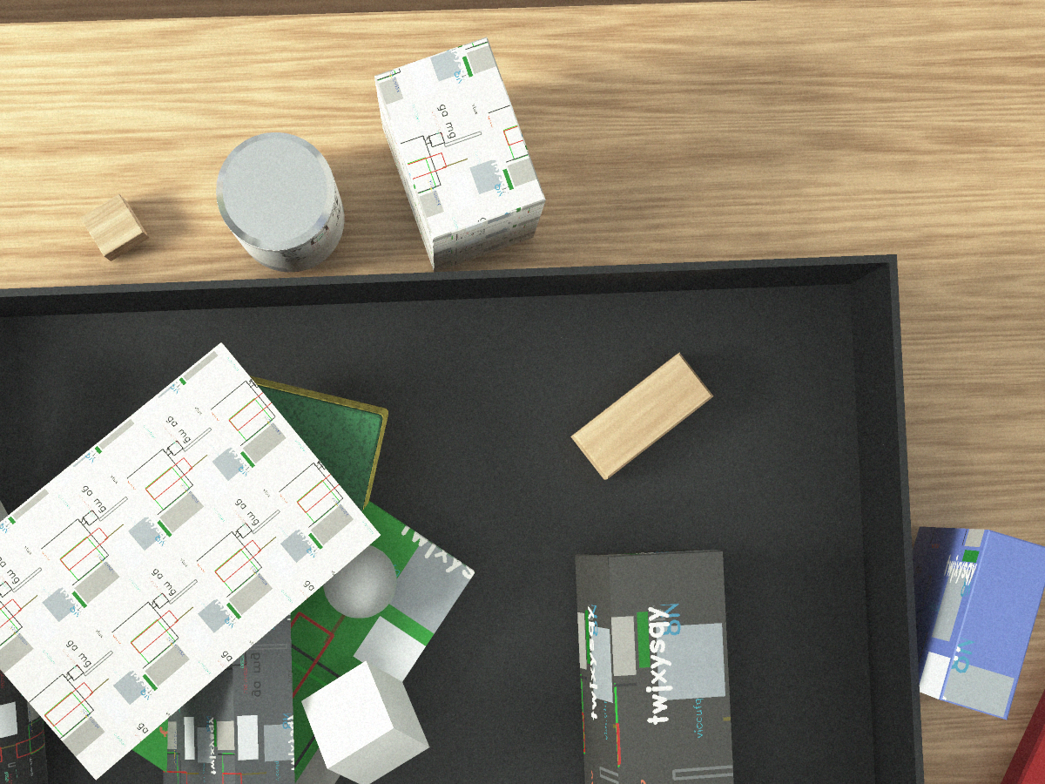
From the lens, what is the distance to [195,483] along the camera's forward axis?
46.45 inches

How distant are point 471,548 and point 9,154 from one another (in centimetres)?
37.0

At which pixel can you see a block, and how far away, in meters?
(642, 416), 1.275 meters

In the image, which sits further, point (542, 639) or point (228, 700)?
point (542, 639)

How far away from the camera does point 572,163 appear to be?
1.314 m

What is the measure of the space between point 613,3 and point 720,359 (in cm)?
86.3

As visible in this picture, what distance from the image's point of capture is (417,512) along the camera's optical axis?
4.253ft

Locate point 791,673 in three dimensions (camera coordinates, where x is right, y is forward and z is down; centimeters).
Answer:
(16.3, 129.9, 17.1)

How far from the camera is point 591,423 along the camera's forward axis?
1273mm

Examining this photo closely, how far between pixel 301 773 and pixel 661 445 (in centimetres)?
29.2

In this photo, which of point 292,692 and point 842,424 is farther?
point 842,424

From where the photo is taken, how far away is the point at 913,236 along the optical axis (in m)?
1.319

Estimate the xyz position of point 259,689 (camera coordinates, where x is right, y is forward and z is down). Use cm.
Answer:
(-14.7, 119.3, 16.6)

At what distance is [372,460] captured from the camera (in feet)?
4.024

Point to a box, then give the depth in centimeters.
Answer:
[460,153], 114.7 centimeters

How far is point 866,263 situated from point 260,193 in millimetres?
340

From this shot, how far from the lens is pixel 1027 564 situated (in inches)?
44.92

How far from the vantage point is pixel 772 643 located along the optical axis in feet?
4.265

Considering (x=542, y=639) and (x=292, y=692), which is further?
(x=542, y=639)
